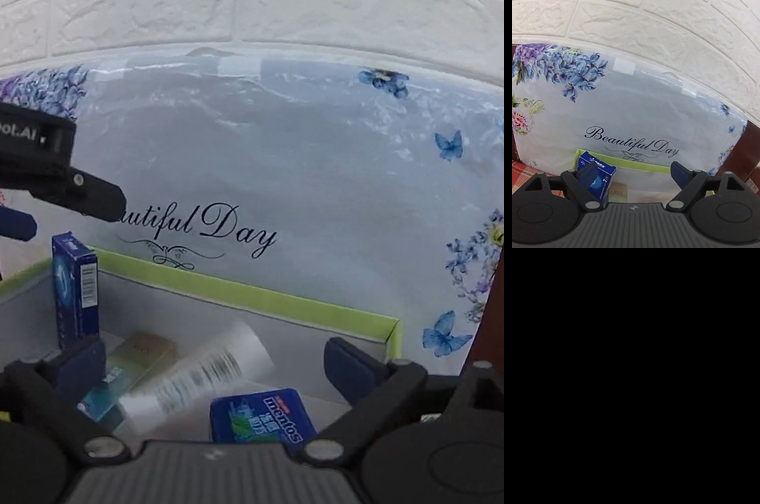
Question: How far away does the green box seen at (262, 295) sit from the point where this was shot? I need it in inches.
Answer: 10.4in

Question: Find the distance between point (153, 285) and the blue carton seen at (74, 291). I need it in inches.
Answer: 2.6in

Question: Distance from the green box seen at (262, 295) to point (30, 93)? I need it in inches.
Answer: 11.0in

